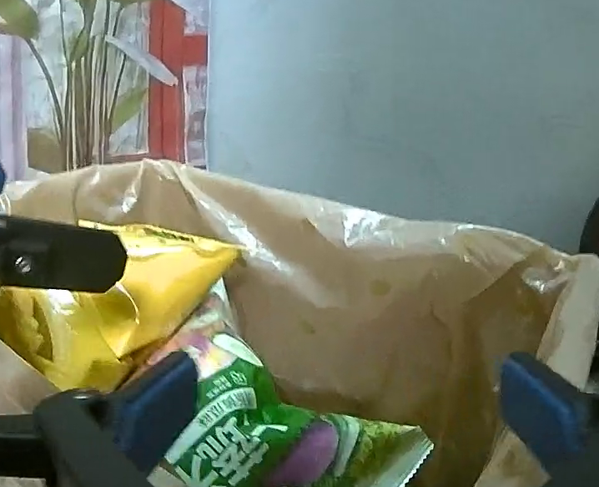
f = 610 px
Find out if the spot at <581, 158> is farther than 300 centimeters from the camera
nope
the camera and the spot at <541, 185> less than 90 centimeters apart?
nope
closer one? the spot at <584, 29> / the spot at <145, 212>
the spot at <145, 212>
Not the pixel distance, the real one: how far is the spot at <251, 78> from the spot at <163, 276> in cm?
95 centimeters
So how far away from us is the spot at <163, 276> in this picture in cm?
27 centimeters
